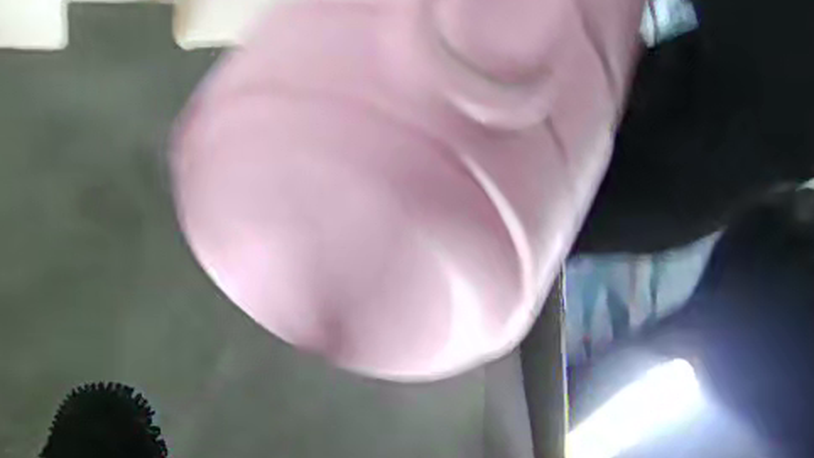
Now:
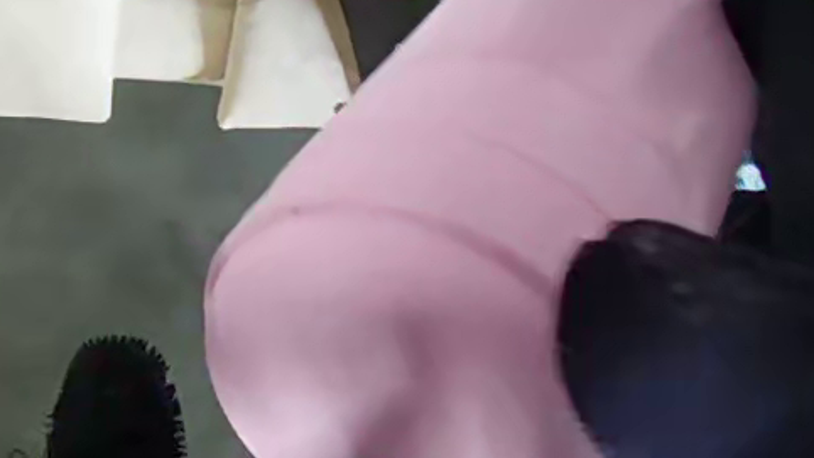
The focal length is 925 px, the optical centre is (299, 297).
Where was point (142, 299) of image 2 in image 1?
[114, 228]
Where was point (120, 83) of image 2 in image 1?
[72, 6]
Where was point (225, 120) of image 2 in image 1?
[183, 37]
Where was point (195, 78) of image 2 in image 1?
out of view
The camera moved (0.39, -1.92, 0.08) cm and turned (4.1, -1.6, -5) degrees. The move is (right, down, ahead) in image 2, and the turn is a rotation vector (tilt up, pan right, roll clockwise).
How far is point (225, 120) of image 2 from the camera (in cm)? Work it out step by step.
Match in image 1: (183, 37)
Lens distortion: small
Without the rotation = (183, 37) rotated by (-4.1, 1.6, 5) degrees = (231, 100)
Shift in y = 100 − 120 = -20 px
Pixels from centre = 100 − 297 = -197 px
Depth = (focal length × move down − pixels from centre × move ahead) / shift = (925 × (-1.92) − (-197) × 0.08) / (-20) = (-1776 − (-15.76)) / (-20) = -1760.24 / (-20) = 88.0 cm
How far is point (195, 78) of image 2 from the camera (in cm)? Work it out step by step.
Match in image 1: out of view, so can't triangulate
Depth by eye ≈ 84.6 cm
